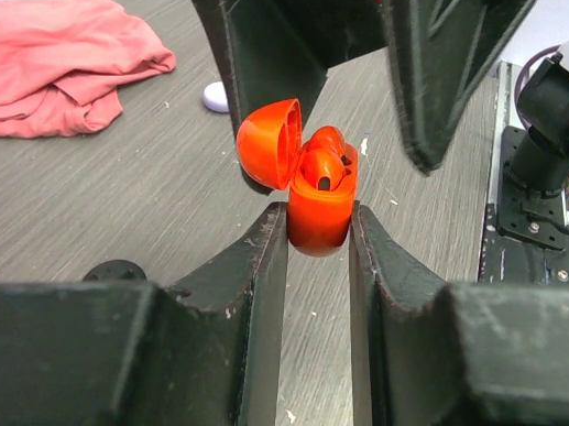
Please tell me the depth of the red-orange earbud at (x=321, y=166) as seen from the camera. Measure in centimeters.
13 centimeters
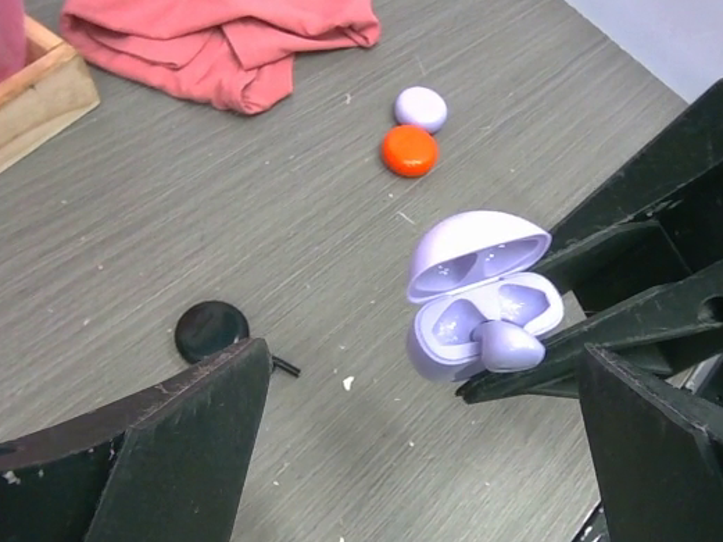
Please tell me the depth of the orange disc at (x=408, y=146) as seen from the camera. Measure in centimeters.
47 centimeters
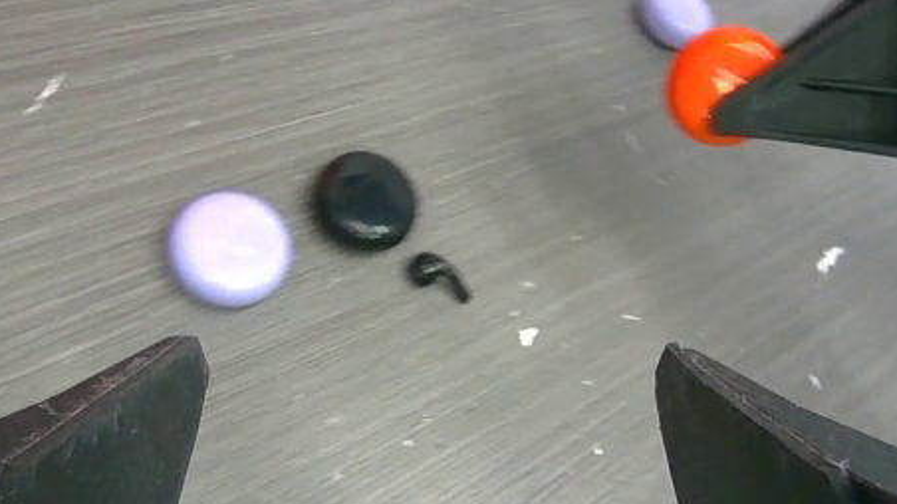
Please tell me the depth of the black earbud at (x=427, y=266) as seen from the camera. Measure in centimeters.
36 centimeters
